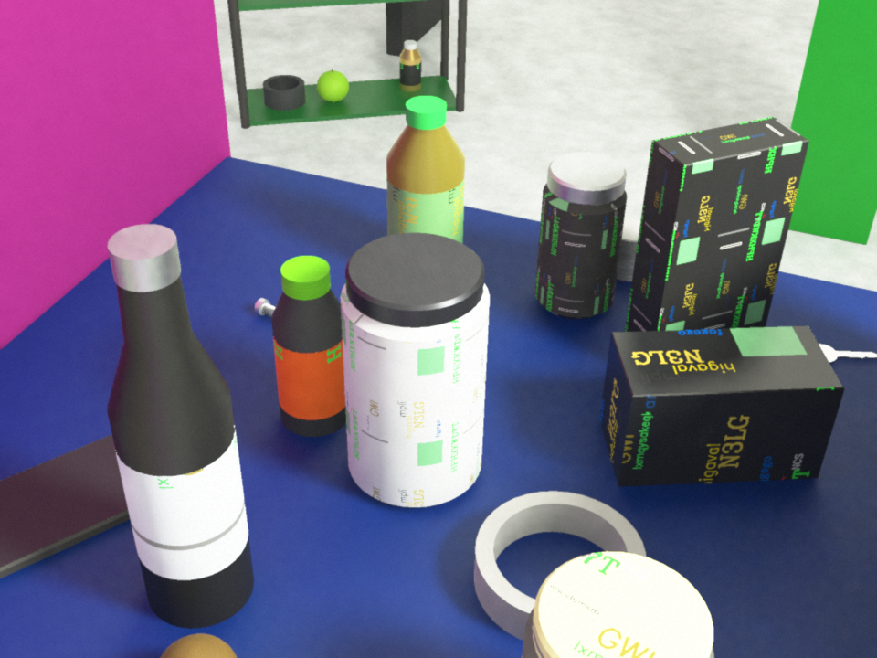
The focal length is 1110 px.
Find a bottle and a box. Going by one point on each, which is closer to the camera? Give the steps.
Bottle: pixel (426, 174), depth ≈ 81.5 cm
Box: pixel (714, 227), depth ≈ 72.4 cm
Comparison: 72.4 < 81.5
Answer: box
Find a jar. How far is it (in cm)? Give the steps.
Pixel: (580, 234)
Opposite edges: (571, 318), (589, 153)
Size in pixels = √((589 - 571)² + (318 - 153)²) = 166 px
Actual size ≈ 12.4 cm
Distance = focal length · actual size / size in pixels = 1110 · 12.4 / 166 = 82.9 cm
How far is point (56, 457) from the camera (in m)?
0.71
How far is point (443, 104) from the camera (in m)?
0.81
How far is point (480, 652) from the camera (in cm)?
59.8
